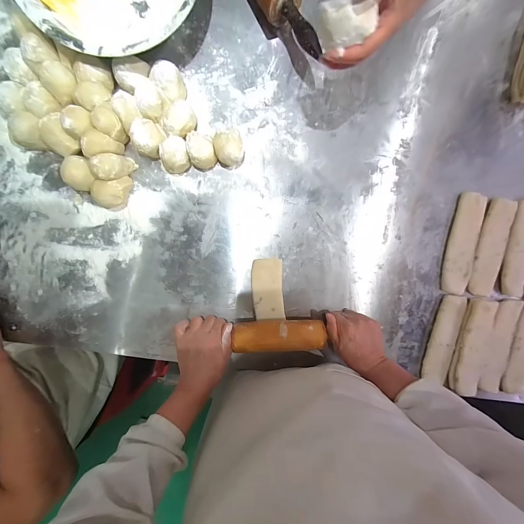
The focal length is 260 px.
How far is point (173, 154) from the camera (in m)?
0.424
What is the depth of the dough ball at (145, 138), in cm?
44.0
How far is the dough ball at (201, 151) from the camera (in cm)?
45.0
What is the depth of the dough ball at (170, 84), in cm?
43.6
